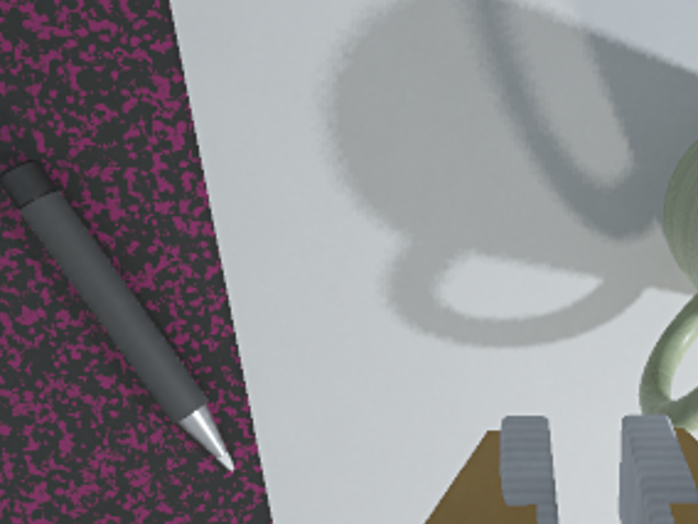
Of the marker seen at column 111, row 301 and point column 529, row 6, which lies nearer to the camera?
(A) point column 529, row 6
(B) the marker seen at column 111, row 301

(A)

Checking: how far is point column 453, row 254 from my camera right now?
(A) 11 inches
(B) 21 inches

(A)

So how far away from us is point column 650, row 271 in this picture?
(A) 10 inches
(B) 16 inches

(A)

